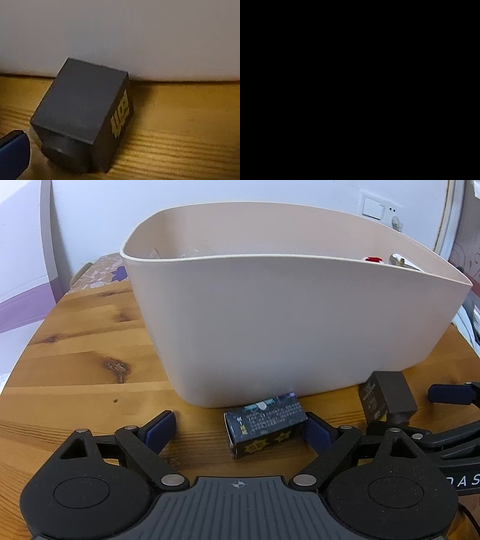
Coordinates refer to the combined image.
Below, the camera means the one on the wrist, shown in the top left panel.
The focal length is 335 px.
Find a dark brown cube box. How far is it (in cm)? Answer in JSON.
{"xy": [83, 114], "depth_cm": 13.9}
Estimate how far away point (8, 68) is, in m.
0.184
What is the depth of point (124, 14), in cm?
13.9
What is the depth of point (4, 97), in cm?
18.6
